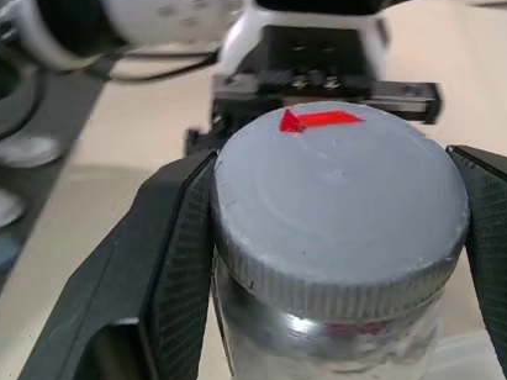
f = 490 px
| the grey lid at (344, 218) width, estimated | 4.4 cm |
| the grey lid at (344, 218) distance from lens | 8.1 cm |
